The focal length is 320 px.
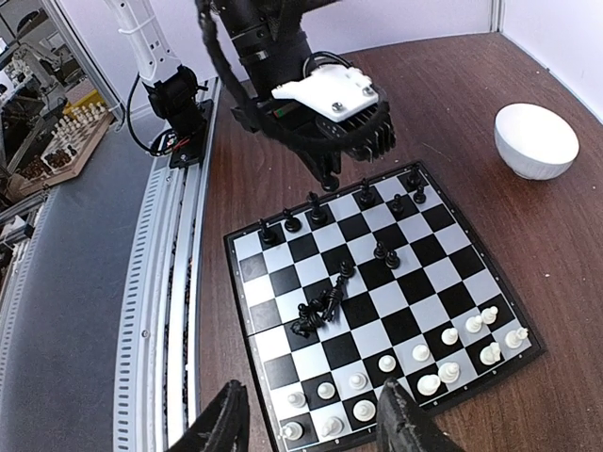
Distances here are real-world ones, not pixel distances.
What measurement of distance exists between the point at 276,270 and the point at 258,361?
0.10 metres

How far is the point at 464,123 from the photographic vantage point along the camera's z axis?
1.455ft

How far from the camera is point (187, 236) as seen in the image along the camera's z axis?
441 millimetres

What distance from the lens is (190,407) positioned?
0.30 m

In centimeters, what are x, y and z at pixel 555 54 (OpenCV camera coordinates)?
(52.9, -36.0, 46.9)

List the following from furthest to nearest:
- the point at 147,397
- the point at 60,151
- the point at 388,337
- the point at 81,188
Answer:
the point at 60,151
the point at 81,188
the point at 147,397
the point at 388,337

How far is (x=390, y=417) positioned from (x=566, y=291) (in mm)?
332

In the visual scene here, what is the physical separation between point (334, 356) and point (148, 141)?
0.59 m

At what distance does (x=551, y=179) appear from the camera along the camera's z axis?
352 millimetres

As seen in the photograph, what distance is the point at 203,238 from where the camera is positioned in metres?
0.43

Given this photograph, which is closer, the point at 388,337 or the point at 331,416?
the point at 331,416

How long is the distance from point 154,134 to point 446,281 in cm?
63.8

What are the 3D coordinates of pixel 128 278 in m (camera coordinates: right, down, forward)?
(-0.264, 0.081, 0.422)

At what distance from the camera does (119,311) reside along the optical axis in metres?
0.39

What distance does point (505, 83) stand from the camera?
48.2 centimetres

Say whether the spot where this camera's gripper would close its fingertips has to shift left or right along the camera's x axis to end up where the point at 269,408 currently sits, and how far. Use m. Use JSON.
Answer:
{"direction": "left", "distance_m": 0.037}

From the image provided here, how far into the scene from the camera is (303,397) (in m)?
0.27

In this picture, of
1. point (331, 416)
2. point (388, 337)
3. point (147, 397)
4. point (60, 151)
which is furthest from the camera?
point (60, 151)

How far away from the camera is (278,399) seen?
277 mm

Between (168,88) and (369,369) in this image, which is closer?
(369,369)

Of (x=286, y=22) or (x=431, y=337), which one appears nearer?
(x=286, y=22)

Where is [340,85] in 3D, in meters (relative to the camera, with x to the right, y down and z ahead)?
(0.023, -0.093, 0.201)

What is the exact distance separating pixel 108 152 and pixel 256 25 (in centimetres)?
62.8

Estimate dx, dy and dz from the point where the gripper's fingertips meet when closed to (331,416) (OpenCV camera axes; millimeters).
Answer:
(21, 123, 166)

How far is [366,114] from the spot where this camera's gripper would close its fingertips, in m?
0.16

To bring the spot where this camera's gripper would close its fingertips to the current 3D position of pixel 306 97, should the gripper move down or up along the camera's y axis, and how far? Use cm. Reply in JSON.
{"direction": "up", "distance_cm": 13.9}

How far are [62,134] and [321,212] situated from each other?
90.3 cm
